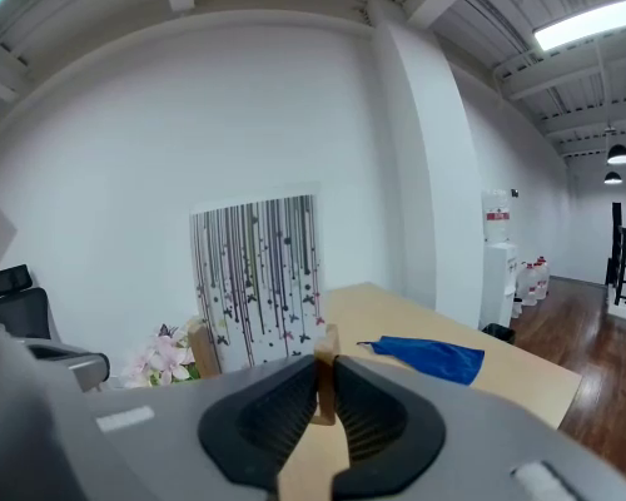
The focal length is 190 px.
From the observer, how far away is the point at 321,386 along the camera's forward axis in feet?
0.33

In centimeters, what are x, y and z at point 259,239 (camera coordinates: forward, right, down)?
(11.6, -3.3, -0.7)

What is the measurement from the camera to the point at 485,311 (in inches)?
46.16

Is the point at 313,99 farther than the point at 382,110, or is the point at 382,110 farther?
the point at 382,110

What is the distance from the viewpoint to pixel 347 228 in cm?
103.8

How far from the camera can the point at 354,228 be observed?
1.05 meters

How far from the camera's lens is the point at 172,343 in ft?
0.85

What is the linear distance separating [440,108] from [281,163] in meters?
1.03

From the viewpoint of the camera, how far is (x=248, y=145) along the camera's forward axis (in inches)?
35.42

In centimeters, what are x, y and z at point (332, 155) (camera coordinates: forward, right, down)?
(99.8, 10.2, -52.7)

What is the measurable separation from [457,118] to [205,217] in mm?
1539

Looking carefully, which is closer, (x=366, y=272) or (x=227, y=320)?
(x=227, y=320)

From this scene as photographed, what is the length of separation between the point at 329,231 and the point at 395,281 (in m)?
0.54

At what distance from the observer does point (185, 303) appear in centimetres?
87.0

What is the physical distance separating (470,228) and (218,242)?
1.34 metres

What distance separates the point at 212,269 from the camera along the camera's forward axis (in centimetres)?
12.4

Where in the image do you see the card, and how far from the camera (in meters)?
(256, 281), 0.117 meters

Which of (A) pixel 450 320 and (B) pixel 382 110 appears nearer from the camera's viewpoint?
(A) pixel 450 320
